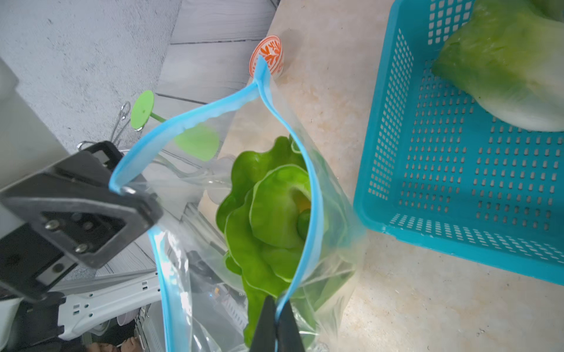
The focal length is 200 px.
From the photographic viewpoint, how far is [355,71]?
0.436 metres

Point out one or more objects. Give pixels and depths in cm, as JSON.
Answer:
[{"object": "basket", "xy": [427, 197], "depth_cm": 31.8}]

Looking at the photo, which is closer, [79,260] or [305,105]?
[79,260]

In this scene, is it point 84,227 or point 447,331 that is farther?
point 447,331

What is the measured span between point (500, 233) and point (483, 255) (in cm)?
9.2

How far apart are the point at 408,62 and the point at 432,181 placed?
0.614 feet

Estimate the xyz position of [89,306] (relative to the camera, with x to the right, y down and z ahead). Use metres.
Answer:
(-0.341, 0.203, 0.355)

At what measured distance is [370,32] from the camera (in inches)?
16.86

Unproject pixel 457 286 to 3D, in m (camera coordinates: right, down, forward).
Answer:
(0.265, 0.138, 0.289)

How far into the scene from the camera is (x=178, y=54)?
59.0 centimetres

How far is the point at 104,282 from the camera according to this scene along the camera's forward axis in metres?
0.383

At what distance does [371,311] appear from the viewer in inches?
13.90

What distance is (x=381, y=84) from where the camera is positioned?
287 millimetres

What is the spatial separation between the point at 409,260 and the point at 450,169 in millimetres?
151

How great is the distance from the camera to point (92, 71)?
21.22 inches

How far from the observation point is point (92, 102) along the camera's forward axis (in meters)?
0.571

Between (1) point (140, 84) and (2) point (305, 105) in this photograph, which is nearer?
(2) point (305, 105)

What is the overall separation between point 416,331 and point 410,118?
32.6 centimetres
